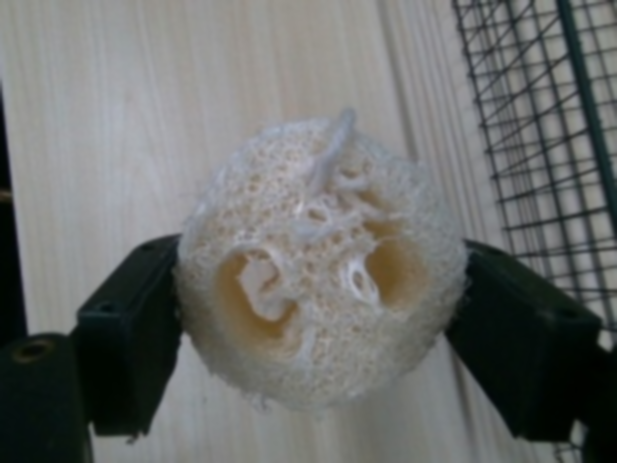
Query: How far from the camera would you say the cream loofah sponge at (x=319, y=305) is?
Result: 7.9 centimeters
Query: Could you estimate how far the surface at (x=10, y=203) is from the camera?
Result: 32.1 centimeters
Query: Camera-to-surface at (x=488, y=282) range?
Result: 8.4 centimeters
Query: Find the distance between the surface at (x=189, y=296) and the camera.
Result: 8.2 centimeters
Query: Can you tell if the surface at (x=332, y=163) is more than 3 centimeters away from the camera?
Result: yes
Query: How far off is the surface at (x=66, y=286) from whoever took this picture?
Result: 20.5 centimeters
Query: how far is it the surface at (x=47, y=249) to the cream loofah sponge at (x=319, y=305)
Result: 18.7 centimeters
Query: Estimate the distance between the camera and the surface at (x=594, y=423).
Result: 6.8 centimeters
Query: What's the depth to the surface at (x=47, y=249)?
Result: 20.6 centimeters
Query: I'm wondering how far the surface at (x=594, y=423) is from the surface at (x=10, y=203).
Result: 38.6 centimeters
